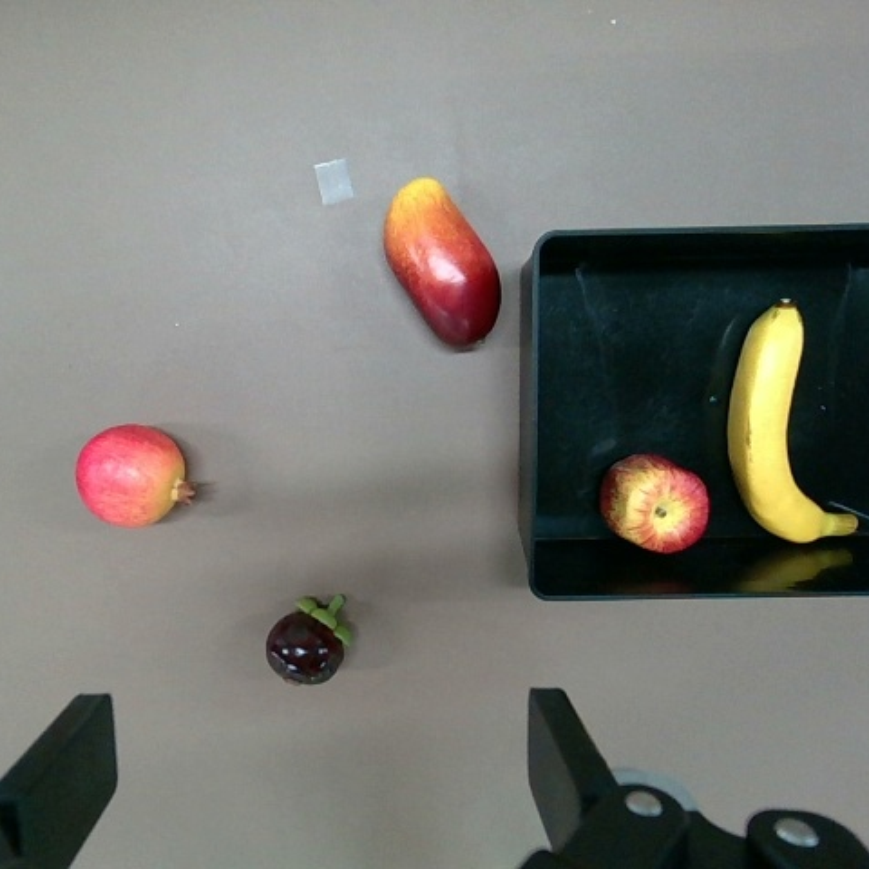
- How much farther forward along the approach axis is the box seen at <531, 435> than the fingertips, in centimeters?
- Around 30.9 centimeters to go.
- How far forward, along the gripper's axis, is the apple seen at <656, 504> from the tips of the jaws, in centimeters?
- Roughly 32.9 centimeters.
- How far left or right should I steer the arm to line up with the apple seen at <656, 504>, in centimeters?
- Should be 21.2 centimeters to the right.
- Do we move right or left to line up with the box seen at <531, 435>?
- Easy: right.
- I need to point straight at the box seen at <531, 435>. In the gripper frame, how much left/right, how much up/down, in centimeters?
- Move the gripper 11.8 centimeters to the right and 4.0 centimeters up.
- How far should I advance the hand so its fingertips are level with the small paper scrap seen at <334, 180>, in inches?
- 15.0 inches ahead.
